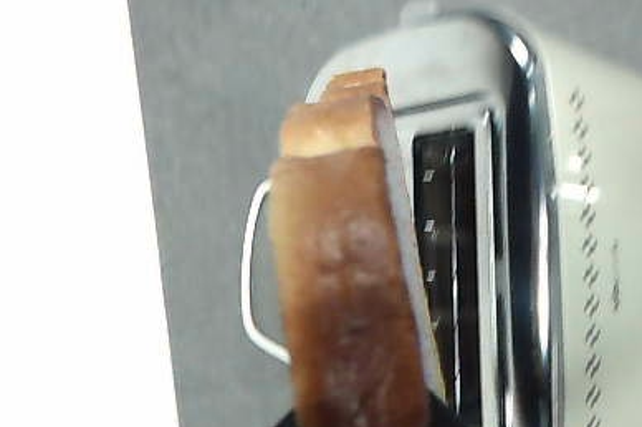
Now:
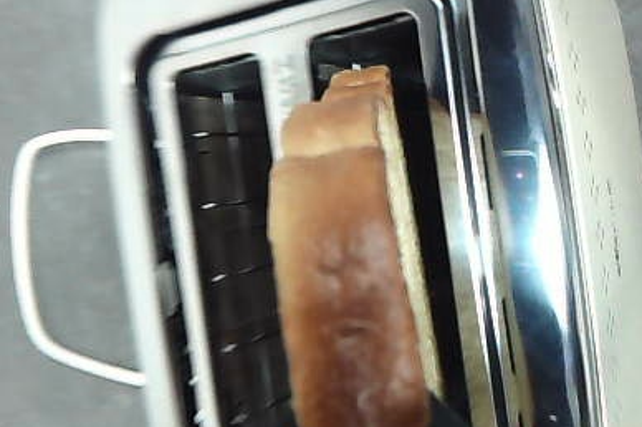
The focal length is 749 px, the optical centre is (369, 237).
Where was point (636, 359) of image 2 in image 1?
[637, 380]
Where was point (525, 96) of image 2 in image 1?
[531, 185]
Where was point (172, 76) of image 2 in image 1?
hidden
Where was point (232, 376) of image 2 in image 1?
hidden
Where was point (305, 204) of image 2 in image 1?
moved
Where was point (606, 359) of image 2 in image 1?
[580, 361]
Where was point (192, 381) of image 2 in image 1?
hidden
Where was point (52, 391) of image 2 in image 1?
[253, 372]
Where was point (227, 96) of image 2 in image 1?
hidden
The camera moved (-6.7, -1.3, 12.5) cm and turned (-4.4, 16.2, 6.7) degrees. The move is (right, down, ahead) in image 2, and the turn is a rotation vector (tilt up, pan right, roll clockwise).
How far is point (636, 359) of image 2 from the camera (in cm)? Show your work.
In image 1: (637, 380)
Lens distortion: small
With the camera's turn undone = (637, 380) rotated by (4.4, -16.2, -6.7) degrees = (424, 296)
Parallax in x = 424 - 636 = -212 px
Pixels from centre = 424 - 369 = 55 px
Depth = (focal length · move right - pixels from centre · move ahead) / parallax = (749 · (-6.7) - 55 · 12.5) / (-212) = (-5018.3 - 687.5) / (-212) = -5705.8 / (-212) = 26.9 cm
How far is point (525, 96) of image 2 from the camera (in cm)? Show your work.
In image 1: (531, 185)
Lens distortion: small
With the camera's turn undone = (531, 185) rotated by (4.4, -16.2, -6.7) degrees = (307, 122)
Parallax in x = 307 - 525 = -218 px
Pixels from centre = 307 - 369 = -62 px
Depth = (focal length · move right - pixels from centre · move ahead) / parallax = (749 · (-6.7) - (-62) · 12.5) / (-218) = (-5018.3 - (-775)) / (-218) = -4243.3 / (-218) = 19.5 cm
